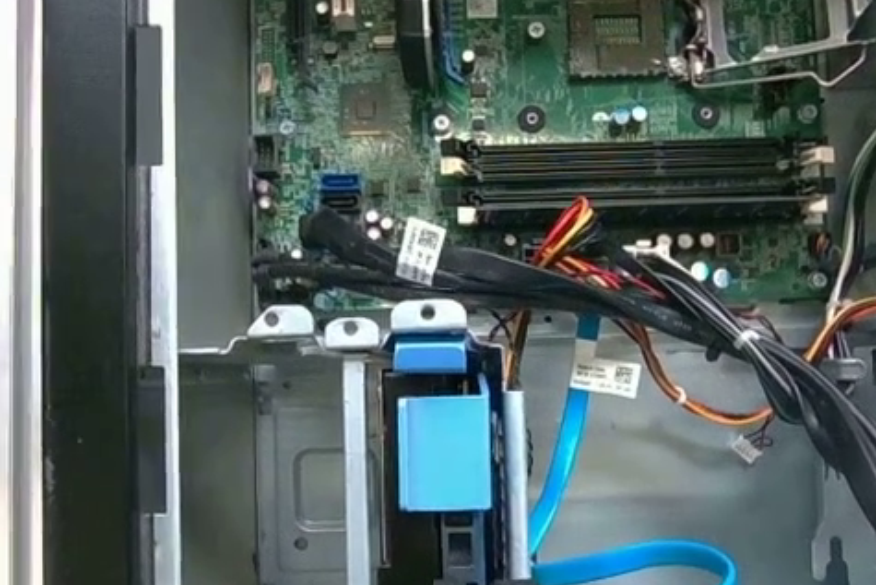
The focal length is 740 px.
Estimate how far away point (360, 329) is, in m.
0.168
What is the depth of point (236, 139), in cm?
29.2
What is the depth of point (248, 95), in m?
0.313
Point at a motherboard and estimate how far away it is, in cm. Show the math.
Position in the image: (469, 43)
Edges: (255, 93), (819, 93)
Span in pixels = 819 - 255 = 564 px
True span ~ 24.0 cm
Distance = focal length * true span / span in pixels = 740 * 24.0 / 564 = 31.5 cm
